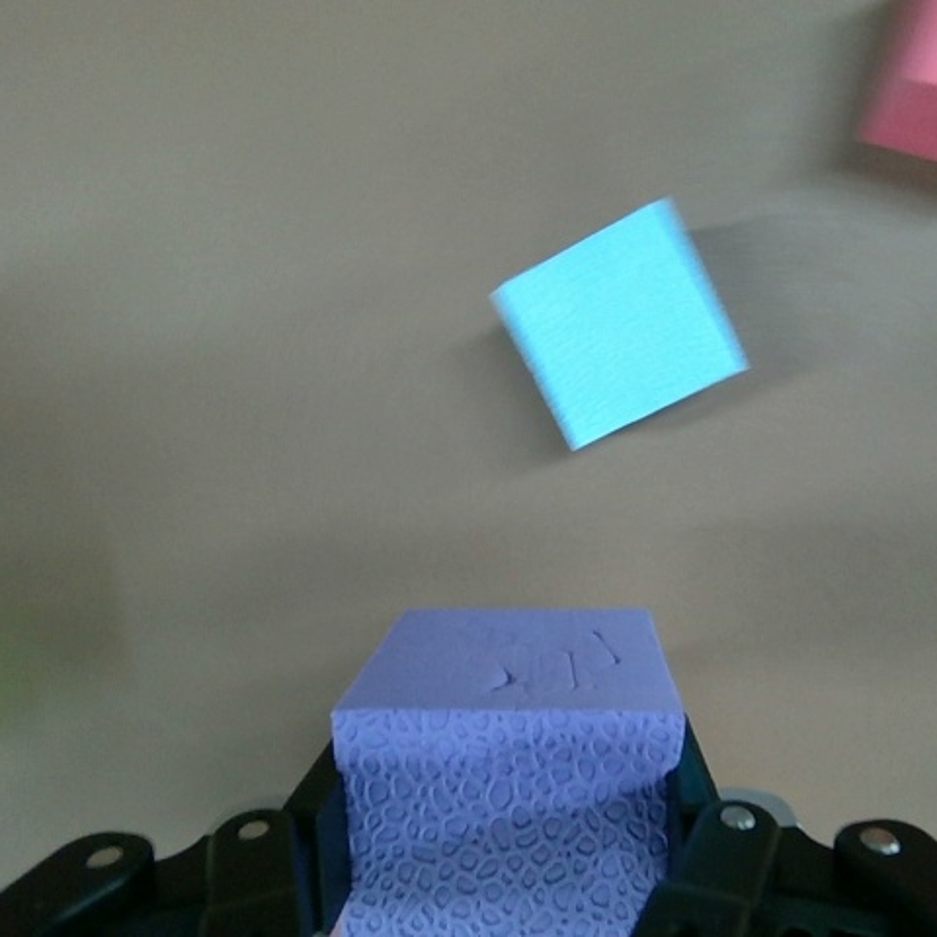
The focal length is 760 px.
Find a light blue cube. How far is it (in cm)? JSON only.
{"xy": [619, 326], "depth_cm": 24.2}
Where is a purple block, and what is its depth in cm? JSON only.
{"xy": [510, 740], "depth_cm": 12.5}
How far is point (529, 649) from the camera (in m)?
0.151
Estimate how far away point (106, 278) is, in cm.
32.2
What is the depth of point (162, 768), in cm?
34.8
